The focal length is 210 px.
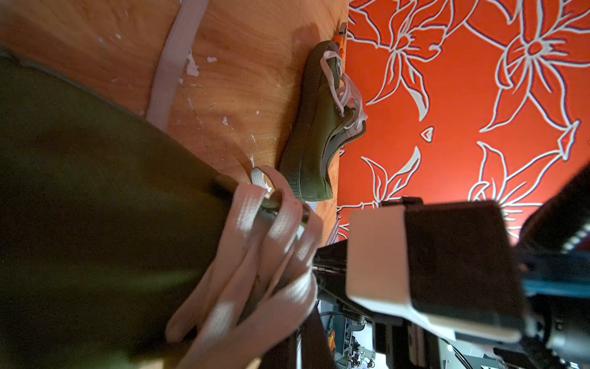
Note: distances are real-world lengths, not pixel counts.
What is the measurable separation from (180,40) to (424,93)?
678 millimetres

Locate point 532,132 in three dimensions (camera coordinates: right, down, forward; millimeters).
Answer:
(613, -113, 539)

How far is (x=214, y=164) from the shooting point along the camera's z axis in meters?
0.169

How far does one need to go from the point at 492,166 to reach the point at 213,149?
2.452 feet

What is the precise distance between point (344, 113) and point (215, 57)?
192mm

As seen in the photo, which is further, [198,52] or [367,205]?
[367,205]

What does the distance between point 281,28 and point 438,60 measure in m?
0.558

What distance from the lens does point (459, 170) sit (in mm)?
618

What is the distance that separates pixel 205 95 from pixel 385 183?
66.7 cm

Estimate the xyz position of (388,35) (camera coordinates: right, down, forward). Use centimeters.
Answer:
(26.9, -40.2, 62.1)

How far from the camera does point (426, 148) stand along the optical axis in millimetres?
639

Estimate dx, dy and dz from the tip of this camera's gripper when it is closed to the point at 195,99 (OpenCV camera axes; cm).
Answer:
(-7.3, -10.3, 5.2)

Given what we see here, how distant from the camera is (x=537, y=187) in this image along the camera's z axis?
0.558 metres

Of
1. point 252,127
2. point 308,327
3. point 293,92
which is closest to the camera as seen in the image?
point 308,327

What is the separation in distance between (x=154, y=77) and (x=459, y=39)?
0.745 m

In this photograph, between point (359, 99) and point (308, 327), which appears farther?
point (359, 99)

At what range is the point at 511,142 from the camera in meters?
0.561

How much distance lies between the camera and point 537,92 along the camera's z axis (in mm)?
522

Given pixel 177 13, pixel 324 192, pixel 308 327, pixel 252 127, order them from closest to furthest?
1. pixel 308 327
2. pixel 177 13
3. pixel 252 127
4. pixel 324 192

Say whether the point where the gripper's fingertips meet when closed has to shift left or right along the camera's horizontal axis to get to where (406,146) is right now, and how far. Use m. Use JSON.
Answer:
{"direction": "right", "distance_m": 0.344}

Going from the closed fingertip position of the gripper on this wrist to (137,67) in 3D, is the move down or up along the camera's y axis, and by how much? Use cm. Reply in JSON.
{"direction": "up", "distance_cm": 10.6}

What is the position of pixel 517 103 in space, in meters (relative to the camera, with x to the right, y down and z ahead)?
(0.574, -0.183, 0.540)

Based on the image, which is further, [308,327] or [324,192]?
[324,192]

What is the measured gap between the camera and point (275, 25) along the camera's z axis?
0.771 feet

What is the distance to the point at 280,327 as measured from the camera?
72 millimetres

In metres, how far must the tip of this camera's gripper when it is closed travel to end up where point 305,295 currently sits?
0.012

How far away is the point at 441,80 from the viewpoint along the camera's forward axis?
1.944 feet
